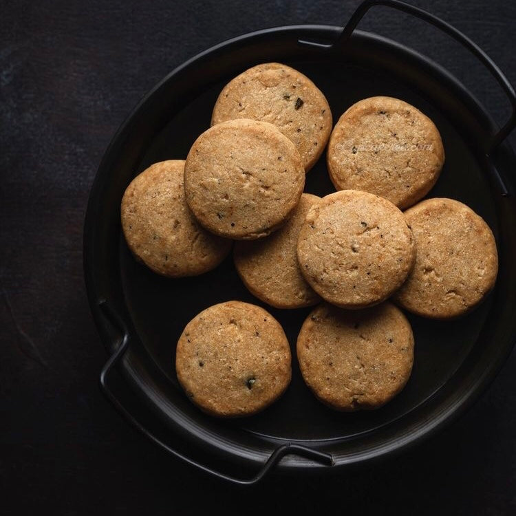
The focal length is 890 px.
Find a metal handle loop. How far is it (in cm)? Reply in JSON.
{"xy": [177, 453], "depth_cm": 43.9}
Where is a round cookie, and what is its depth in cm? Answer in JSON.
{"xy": [243, 179], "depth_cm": 43.8}
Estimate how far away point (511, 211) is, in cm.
45.7
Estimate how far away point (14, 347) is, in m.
0.509
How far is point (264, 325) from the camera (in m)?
0.459
